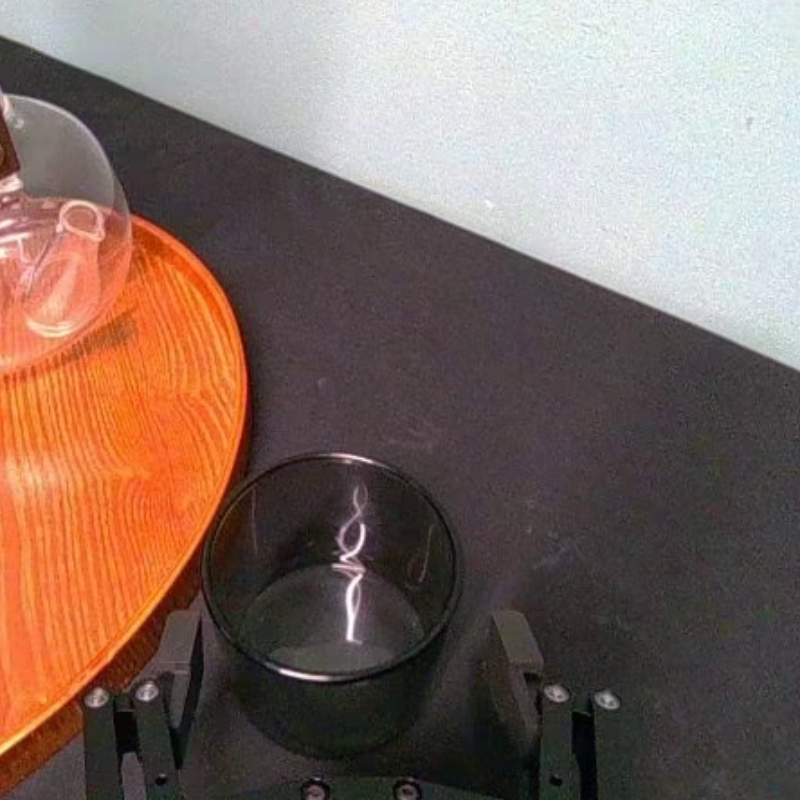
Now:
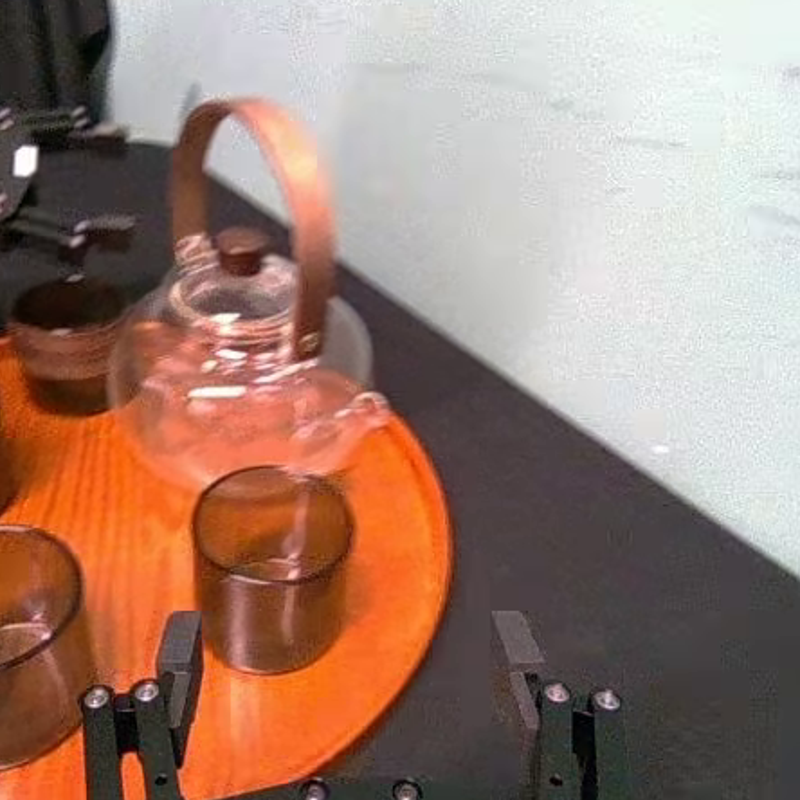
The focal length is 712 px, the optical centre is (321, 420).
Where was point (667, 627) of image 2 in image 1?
[512, 399]
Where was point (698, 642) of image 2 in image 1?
[546, 406]
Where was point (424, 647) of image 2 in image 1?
[226, 495]
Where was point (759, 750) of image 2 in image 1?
[619, 505]
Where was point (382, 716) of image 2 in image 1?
[185, 588]
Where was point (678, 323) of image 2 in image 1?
[472, 41]
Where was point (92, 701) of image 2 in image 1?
on the gripper
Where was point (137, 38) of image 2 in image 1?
out of view
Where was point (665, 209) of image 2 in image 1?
out of view
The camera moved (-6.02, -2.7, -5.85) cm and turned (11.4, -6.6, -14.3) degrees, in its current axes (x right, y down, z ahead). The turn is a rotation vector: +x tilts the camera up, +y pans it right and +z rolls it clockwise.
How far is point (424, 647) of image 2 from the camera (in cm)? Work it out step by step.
Same point in image 1: (226, 495)
Lens distortion: small
Corrected for the turn = (226, 495) rotated by (-11.4, 6.6, 14.3) degrees = (272, 624)
Disparity in x = 272 - 424 = -152 px
Pixels from centre = 272 - 321 = -49 px
Depth = (focal length · move right - pixels from centre · move ahead) / disparity = (712 · (-6.02) - (-49) · (-5.85)) / (-152) = (-4286.24 - 286.65) / (-152) = -4572.89 / (-152) = 30.1 cm
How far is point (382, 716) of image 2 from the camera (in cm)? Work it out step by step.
Same point in image 1: (185, 588)
Lens distortion: small
Corrected for the turn = (185, 588) rotated by (-11.4, 6.6, 14.3) degrees = (205, 709)
Disparity in x = 205 - 382 = -177 px
Pixels from centre = 205 - 321 = -116 px
Depth = (focal length · move right - pixels from centre · move ahead) / disparity = (712 · (-6.02) - (-116) · (-5.85)) / (-177) = (-4286.24 - 678.6) / (-177) = -4964.84 / (-177) = 28.0 cm
